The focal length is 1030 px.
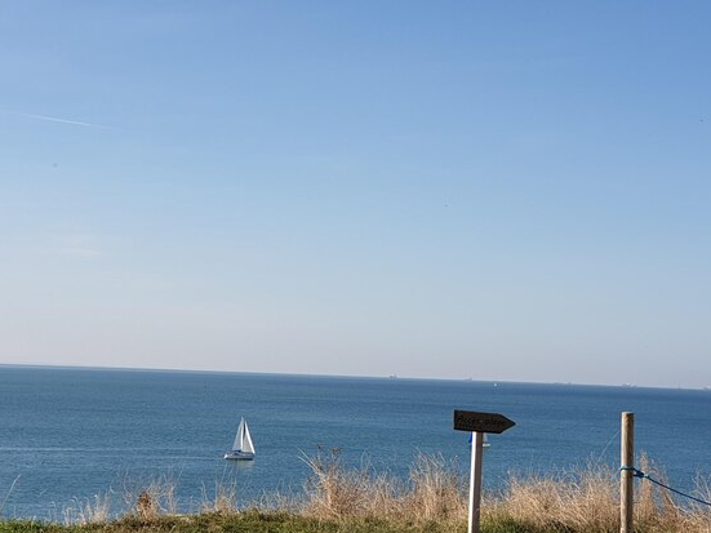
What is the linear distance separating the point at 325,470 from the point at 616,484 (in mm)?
4569

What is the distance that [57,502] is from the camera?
38387 mm

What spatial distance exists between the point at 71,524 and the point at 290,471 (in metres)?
40.4

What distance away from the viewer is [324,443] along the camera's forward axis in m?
75.7

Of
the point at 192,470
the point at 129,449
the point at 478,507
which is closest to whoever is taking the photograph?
the point at 478,507

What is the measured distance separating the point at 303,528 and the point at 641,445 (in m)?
67.2

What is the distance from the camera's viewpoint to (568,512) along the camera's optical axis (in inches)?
580

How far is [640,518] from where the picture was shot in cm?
1466

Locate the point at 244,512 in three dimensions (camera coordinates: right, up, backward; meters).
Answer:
(-1.69, -3.77, -15.65)

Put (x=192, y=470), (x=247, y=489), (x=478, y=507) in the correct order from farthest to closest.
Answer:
(x=192, y=470) → (x=247, y=489) → (x=478, y=507)

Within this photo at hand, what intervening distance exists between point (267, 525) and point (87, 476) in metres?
37.0

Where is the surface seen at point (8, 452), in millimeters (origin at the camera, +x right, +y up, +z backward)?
(-21014, -11256, -61974)

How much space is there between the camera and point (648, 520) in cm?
1459

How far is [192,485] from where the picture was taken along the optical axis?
151ft

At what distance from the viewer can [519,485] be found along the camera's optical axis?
52.8 feet

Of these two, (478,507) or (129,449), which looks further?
(129,449)

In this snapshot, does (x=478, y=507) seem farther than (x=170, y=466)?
No

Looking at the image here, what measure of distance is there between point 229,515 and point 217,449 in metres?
56.3

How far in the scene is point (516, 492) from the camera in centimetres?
1553

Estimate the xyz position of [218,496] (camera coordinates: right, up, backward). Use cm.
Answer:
(-224, -377, -1681)

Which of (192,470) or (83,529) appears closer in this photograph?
(83,529)

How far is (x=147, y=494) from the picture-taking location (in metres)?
16.2

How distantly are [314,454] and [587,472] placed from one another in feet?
160
